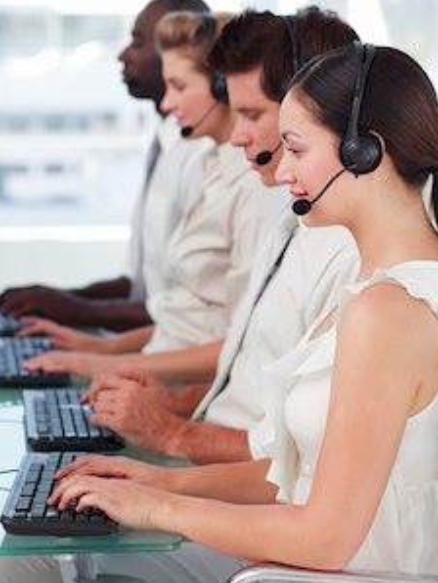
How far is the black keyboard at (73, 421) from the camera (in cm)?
300.6
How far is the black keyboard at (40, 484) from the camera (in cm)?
237.5
